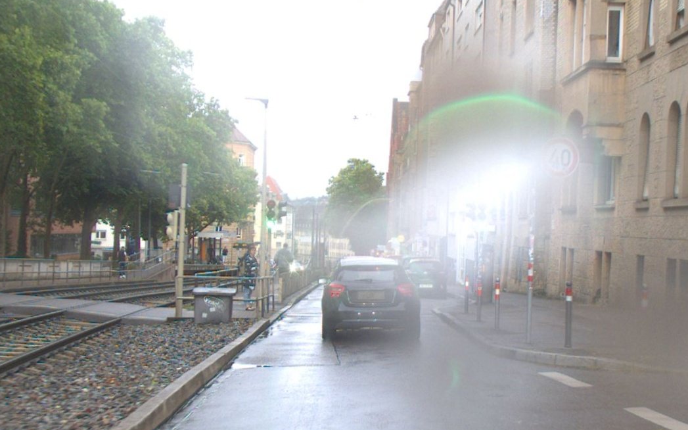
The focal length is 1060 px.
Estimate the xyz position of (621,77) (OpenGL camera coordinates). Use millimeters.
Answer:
(6905, 3260, -26247)

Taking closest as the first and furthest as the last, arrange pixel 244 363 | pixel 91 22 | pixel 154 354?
pixel 244 363, pixel 154 354, pixel 91 22

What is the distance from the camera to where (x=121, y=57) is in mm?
56573

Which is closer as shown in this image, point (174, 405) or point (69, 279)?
point (174, 405)

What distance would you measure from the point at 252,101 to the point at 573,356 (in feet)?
49.1

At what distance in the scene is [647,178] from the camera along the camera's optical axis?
81.1 ft

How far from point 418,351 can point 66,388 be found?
711cm

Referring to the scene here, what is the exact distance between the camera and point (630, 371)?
12.7 meters

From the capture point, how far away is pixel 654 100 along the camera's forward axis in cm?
2376

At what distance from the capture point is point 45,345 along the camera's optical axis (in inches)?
728

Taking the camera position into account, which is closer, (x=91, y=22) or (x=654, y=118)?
(x=654, y=118)

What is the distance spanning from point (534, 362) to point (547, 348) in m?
0.67

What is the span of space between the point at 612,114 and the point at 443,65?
162 ft

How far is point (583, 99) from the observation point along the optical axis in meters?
26.8

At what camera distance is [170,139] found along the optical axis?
7022 cm

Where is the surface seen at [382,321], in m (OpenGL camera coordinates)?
(0.66, -1.73, -17.91)

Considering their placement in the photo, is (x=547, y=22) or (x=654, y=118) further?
(x=547, y=22)

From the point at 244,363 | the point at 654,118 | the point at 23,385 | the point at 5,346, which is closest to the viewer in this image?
the point at 23,385

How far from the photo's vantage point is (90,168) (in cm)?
6329

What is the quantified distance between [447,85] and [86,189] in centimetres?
2484

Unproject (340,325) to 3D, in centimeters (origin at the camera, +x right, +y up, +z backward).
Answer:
(-6, -180, -1809)

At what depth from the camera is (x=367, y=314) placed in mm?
18026

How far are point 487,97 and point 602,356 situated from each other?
1621 inches
